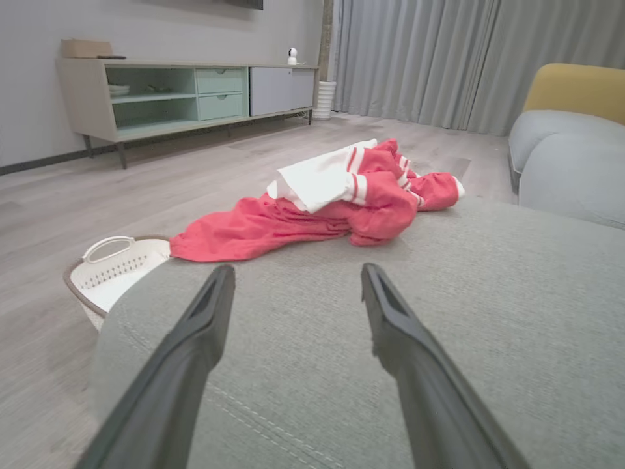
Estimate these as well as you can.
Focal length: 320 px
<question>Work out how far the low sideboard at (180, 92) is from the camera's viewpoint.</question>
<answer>roughly 190.2 cm</answer>
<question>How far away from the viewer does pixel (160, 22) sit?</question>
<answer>roughly 190.7 cm</answer>
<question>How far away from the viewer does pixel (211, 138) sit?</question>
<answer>roughly 236.9 cm</answer>
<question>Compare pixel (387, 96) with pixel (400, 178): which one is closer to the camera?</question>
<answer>pixel (400, 178)</answer>
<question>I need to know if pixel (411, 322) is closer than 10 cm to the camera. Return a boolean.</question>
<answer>true</answer>
